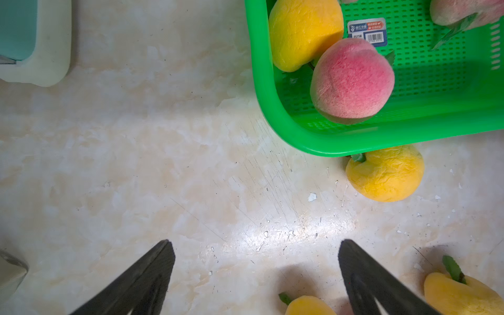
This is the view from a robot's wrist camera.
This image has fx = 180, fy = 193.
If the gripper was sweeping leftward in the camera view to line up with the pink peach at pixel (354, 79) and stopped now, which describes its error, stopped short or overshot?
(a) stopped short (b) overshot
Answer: b
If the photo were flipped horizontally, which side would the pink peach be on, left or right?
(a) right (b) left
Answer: b
